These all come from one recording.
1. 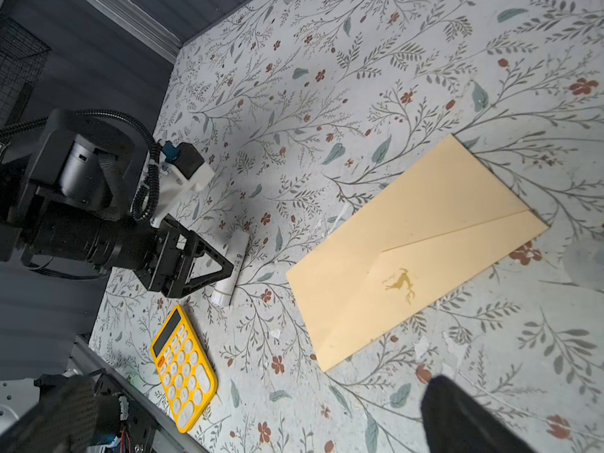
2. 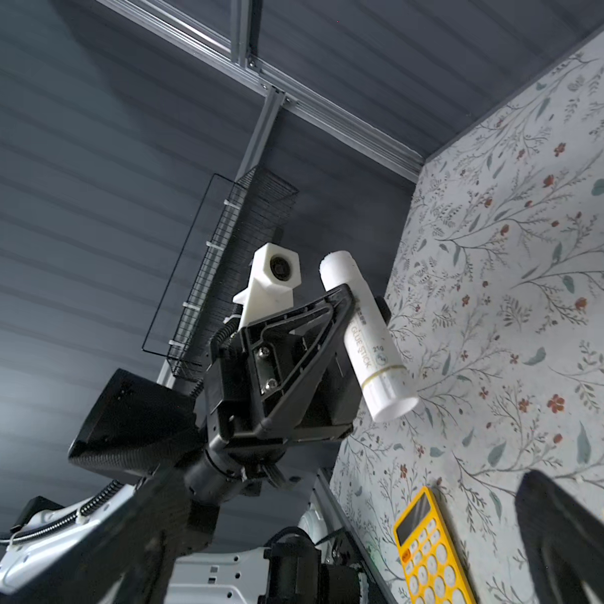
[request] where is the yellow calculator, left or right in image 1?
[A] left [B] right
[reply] A
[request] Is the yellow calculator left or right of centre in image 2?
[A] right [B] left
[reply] A
